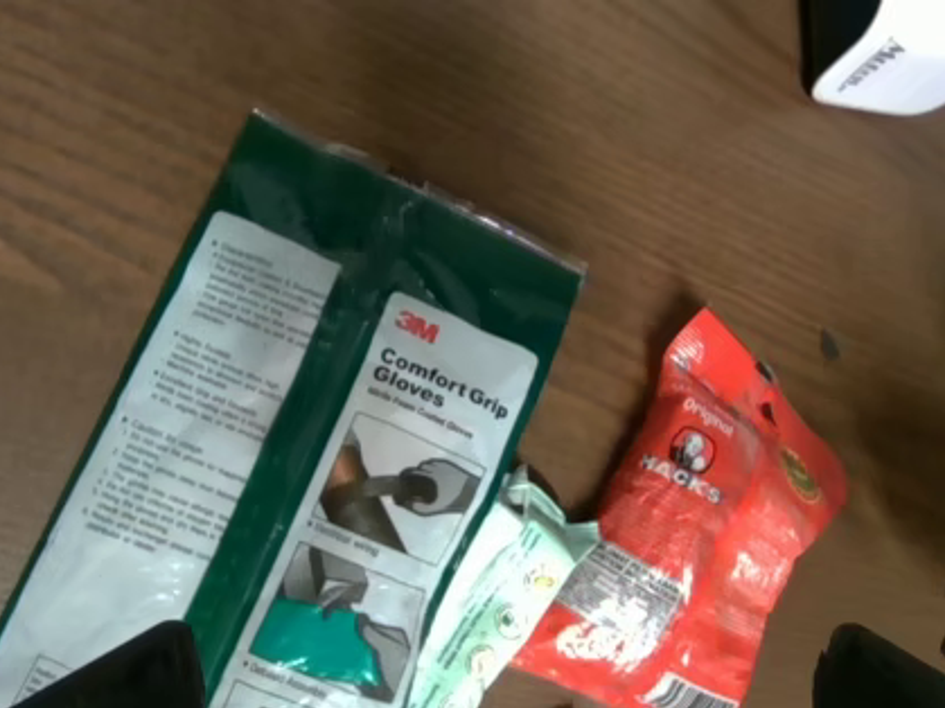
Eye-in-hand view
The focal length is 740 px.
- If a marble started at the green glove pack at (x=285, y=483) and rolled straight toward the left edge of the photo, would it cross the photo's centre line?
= no
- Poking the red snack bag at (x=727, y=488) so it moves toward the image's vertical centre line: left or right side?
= right
